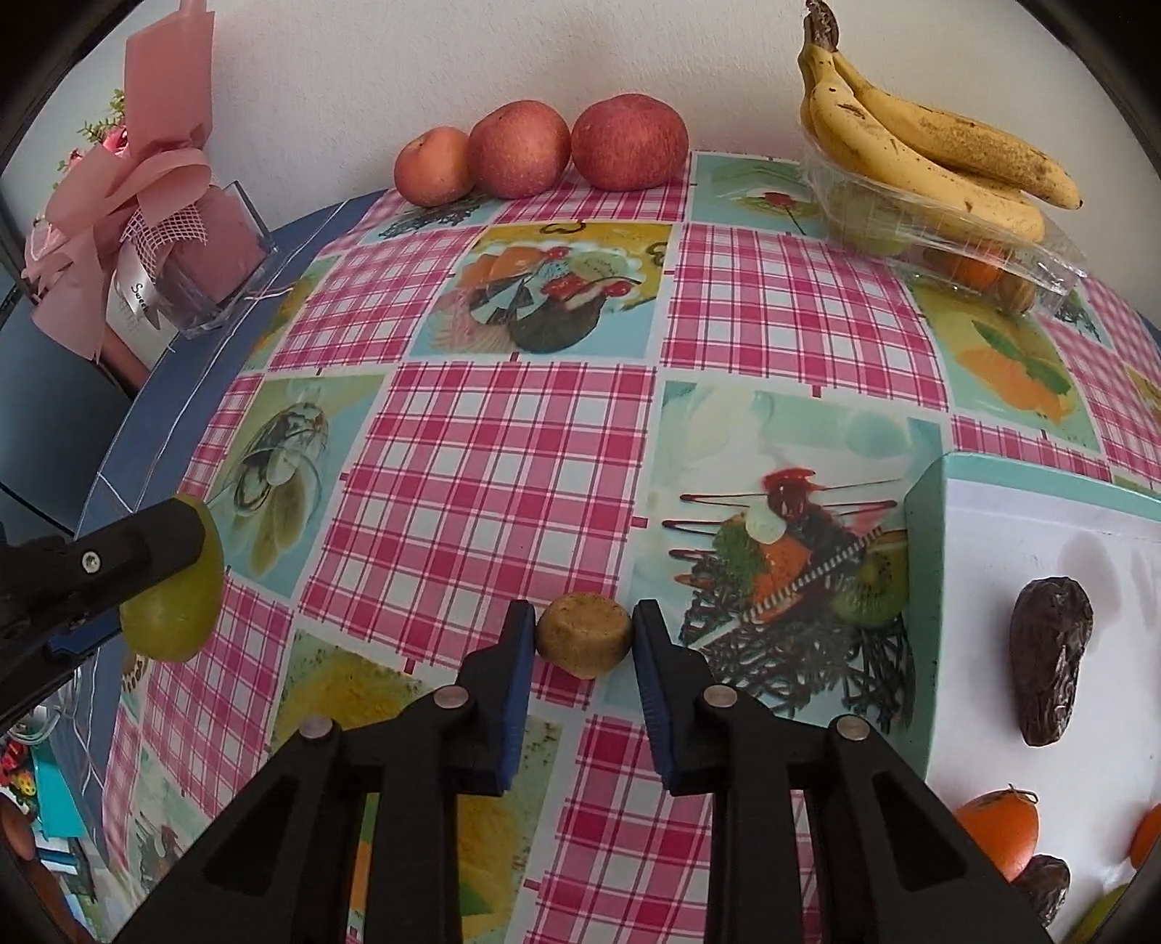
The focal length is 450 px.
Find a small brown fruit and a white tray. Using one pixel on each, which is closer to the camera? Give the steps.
Small brown fruit: pixel (585, 634), depth ~ 11.1 cm
White tray: pixel (937, 582), depth ~ 8.8 cm
Comparison: 8.8 < 11.1
Closer: white tray
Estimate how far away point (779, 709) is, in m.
0.109
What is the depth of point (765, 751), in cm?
6.1
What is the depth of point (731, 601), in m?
0.127
